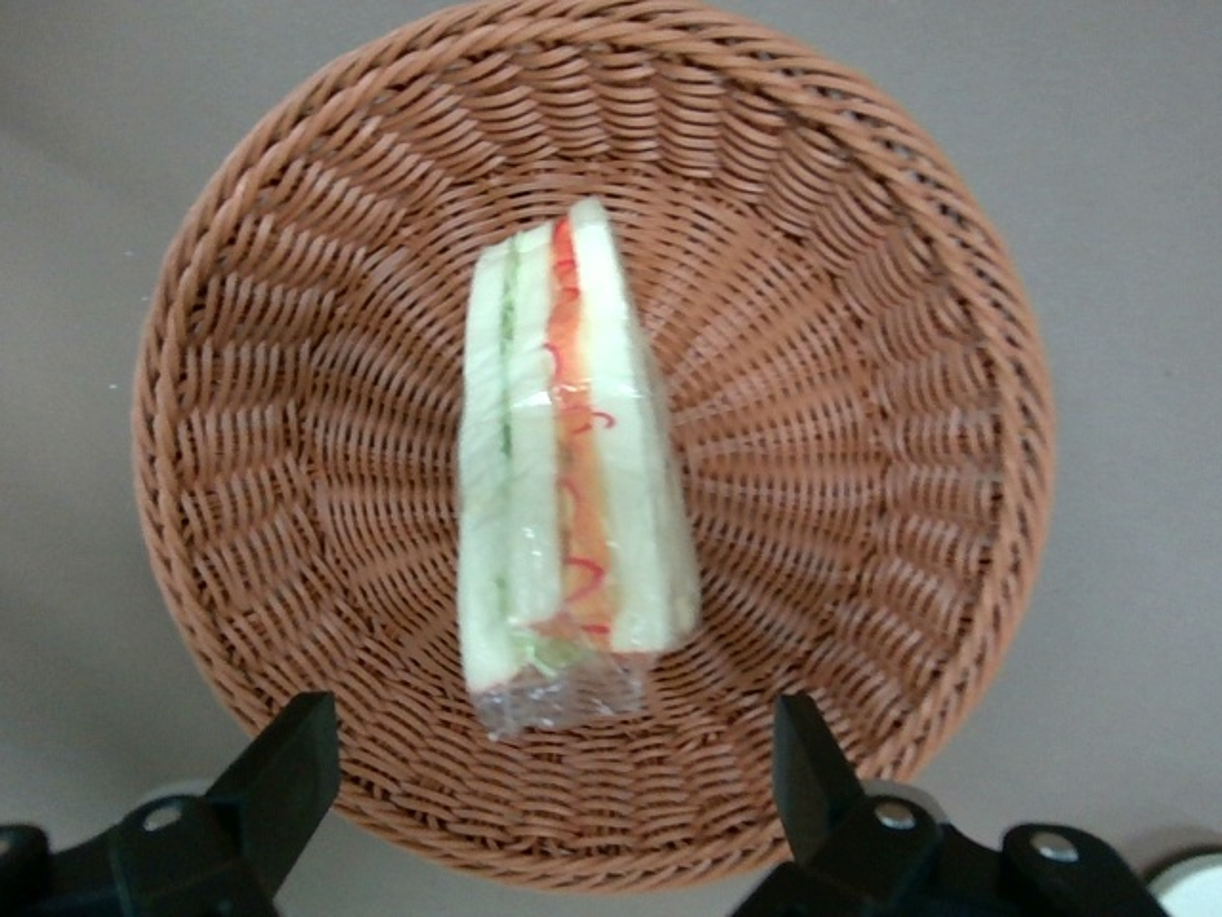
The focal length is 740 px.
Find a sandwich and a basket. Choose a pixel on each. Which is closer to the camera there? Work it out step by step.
Sandwich: pixel (564, 459), depth: about 18.3 cm
Basket: pixel (860, 478), depth: about 26.9 cm
Depths: 18.3 < 26.9
Closer: sandwich
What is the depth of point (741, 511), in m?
0.272
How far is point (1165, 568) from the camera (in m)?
0.286
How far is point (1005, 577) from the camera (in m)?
0.229
